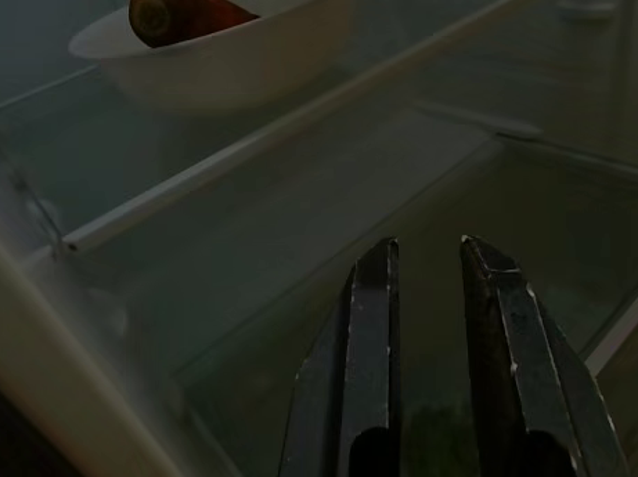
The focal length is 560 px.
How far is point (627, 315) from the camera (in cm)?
41.0
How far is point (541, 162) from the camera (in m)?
0.633
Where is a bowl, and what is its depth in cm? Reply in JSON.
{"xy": [245, 65], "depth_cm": 26.5}
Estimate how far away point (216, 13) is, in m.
0.274
